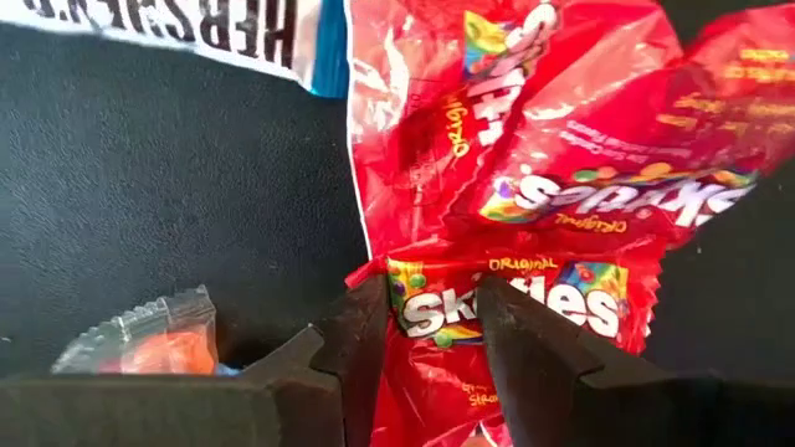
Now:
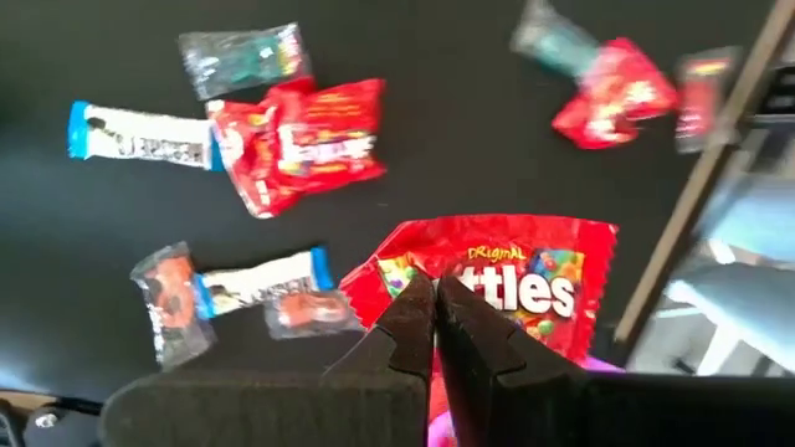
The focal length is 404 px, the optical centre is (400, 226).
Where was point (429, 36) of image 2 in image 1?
out of view
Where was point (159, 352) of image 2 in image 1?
out of view
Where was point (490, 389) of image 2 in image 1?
on the gripper
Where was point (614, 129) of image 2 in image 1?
out of view
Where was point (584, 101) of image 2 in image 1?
out of view
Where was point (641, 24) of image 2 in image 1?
out of view
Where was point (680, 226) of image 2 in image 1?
out of view
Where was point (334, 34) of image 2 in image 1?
out of view
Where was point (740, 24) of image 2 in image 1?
out of view
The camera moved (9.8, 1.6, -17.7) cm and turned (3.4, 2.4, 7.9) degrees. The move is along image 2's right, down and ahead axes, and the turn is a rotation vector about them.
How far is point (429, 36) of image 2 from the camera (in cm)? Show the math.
In image 1: out of view, so can't triangulate
Depth ≈ 27.8 cm
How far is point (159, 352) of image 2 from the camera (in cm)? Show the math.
In image 1: out of view, so can't triangulate
Depth ≈ 27.5 cm
